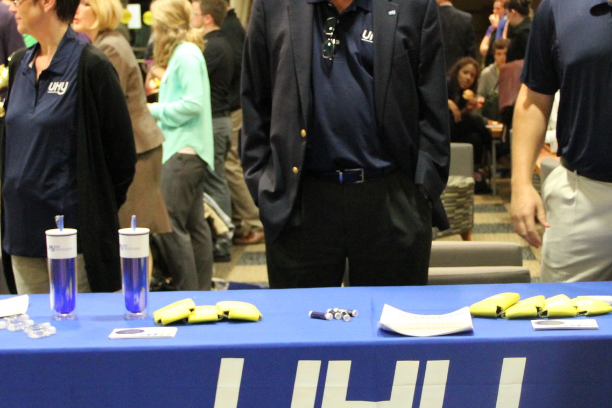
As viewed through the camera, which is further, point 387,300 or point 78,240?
point 78,240

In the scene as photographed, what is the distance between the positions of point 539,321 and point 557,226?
654 mm

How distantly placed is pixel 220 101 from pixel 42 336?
390cm

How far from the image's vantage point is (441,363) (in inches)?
83.6

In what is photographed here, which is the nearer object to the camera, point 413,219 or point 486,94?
point 413,219

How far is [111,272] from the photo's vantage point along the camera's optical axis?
3.05 meters

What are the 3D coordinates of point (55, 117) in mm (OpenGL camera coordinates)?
(-694, 240, -2889)

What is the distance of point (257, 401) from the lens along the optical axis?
7.06ft

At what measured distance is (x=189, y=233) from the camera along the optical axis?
16.6 ft

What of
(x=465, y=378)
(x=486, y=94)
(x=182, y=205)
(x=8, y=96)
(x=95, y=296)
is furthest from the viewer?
(x=486, y=94)

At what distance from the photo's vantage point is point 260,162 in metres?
2.83

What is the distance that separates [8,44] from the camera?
5.89 metres

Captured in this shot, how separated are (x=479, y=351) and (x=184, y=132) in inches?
115

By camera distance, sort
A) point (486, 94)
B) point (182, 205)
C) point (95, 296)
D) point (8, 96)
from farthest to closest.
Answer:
point (486, 94) > point (182, 205) > point (8, 96) > point (95, 296)

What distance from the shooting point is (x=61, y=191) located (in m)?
2.90

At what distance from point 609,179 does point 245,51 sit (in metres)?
1.05

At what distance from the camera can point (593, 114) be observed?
262 centimetres

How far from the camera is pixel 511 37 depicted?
323 inches

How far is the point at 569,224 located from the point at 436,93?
1.64ft

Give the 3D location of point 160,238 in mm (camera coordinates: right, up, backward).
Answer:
(-664, -159, -4753)

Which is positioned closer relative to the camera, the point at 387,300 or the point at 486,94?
the point at 387,300

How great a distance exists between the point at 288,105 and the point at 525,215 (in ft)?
2.25

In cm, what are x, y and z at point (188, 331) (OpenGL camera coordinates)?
(-25, -28, -223)
